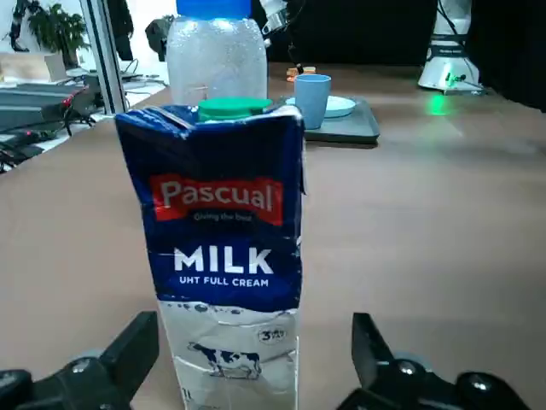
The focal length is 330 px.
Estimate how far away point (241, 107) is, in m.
0.146
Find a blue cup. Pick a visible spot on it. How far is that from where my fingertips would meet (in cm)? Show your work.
Where the fingertips would meet: pixel (257, 317), depth: about 15.6 cm
Blue cup: pixel (313, 87), depth: about 68.5 cm
Forward = object depth - fingertip depth = 68.5 - 15.6 = 52.9 cm
Right of the fingertips: about 8.9 cm
Down from the fingertips: about -30.4 cm
Total distance = sqrt(forward^2 + right^2 + down^2) = sqrt(52.9^2 + 8.9^2 + (-30.4)^2) = 61.7 cm
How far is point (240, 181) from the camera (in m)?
0.130
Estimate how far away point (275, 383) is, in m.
0.183
